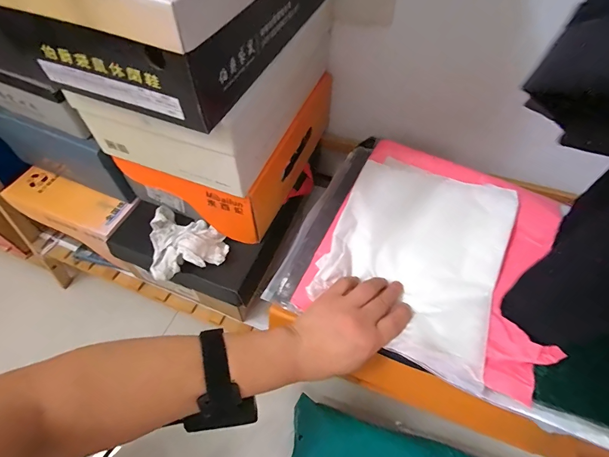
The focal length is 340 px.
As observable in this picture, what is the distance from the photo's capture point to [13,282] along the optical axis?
30.03 inches

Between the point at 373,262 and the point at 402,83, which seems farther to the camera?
the point at 402,83

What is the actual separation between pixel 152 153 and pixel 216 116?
13.5 cm

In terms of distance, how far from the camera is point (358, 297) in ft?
1.219

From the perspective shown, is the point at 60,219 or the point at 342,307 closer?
the point at 342,307

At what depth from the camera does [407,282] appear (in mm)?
415

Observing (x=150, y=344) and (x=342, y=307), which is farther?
(x=342, y=307)

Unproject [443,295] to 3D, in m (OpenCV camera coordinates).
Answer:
(0.165, 0.079, 0.402)

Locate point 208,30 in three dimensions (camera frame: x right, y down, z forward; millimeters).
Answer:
(-69, -143, 244)

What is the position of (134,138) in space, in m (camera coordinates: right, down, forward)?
(-0.193, -0.103, 0.385)

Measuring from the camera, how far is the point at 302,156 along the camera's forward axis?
1.787 feet

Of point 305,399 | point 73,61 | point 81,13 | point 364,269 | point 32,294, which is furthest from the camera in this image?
point 32,294

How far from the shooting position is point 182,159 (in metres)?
0.385

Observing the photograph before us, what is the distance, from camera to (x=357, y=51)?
50.6cm

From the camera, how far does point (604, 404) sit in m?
0.306

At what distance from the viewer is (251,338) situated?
325mm

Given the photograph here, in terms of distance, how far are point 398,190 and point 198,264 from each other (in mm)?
284

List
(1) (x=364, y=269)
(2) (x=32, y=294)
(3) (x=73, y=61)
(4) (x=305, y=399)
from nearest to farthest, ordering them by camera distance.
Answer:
(3) (x=73, y=61), (1) (x=364, y=269), (4) (x=305, y=399), (2) (x=32, y=294)

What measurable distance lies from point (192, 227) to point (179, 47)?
0.289 m

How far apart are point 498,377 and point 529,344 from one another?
53 millimetres

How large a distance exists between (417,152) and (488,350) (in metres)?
0.280

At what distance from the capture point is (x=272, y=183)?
46.2 centimetres

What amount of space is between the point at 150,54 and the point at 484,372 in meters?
0.404
